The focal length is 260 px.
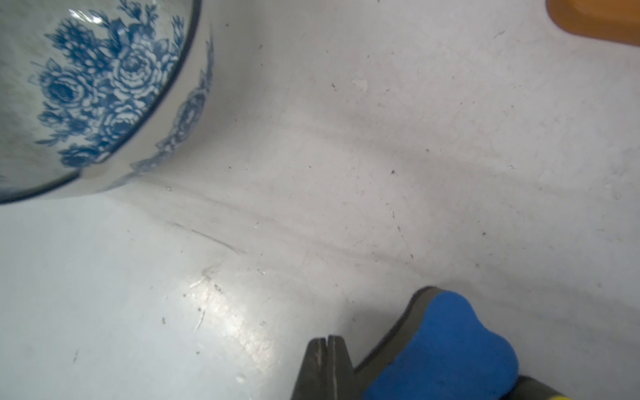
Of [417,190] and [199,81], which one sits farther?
[417,190]

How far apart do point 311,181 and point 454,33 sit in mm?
107

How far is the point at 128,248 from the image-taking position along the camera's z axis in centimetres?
12.8

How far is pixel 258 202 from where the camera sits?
0.127m

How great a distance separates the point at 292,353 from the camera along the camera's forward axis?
113 mm

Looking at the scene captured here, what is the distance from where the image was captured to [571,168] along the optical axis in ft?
0.392

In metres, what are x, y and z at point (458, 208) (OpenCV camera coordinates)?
(0.065, 0.004, 0.120)

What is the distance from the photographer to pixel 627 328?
105mm

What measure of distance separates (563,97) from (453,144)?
0.060m

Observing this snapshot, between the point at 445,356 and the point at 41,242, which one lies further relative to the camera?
the point at 41,242

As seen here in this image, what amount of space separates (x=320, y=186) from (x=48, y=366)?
147 mm

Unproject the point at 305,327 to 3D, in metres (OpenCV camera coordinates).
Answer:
(-0.006, 0.054, 0.115)

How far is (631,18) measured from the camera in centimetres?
12.2

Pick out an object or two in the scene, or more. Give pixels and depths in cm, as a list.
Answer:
- blue eraser (442,357): 9.0 cm
- blue-patterned bowl (68,86): 12.9 cm

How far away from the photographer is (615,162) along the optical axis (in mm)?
119

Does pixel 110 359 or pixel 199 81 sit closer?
pixel 199 81

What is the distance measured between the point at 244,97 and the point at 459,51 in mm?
116

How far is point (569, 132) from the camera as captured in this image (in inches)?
4.84
